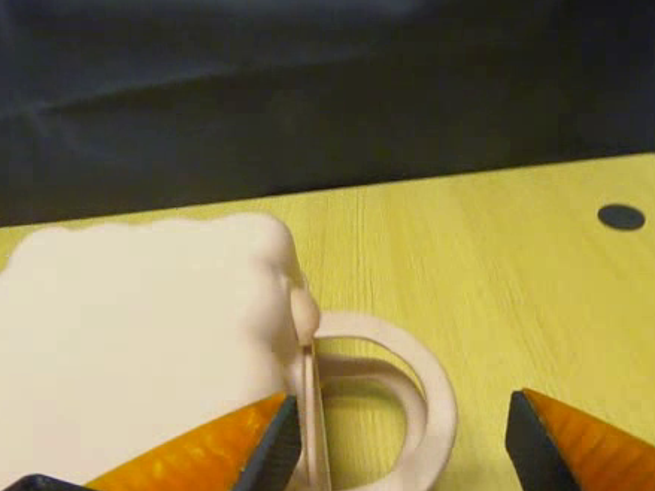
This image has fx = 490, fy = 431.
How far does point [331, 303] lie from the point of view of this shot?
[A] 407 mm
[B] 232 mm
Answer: [A]
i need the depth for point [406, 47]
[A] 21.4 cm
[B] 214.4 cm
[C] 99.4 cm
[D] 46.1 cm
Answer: [D]
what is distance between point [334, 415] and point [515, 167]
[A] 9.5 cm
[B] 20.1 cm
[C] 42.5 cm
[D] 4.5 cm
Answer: [C]
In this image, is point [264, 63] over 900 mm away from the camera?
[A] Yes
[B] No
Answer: [B]
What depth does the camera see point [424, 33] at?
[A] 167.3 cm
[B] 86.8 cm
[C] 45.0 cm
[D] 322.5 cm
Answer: [C]
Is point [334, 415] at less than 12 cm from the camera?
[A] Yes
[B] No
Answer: [B]
